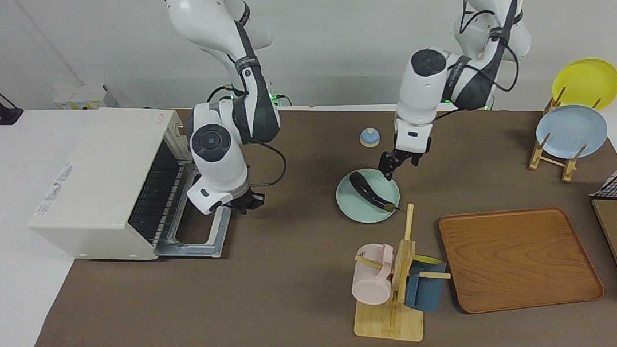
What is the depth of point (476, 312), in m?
0.843
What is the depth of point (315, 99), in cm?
200.3
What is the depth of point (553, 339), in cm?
81.9
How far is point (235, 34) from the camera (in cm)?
71.8
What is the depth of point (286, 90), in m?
1.944
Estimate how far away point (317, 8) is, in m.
1.569
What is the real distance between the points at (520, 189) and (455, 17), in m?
0.964
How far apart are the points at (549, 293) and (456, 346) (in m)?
0.279
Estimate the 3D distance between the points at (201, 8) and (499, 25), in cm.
60.2
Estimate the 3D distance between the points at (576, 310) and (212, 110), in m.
0.951
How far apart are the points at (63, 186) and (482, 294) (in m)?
1.009
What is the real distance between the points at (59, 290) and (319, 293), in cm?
63.2
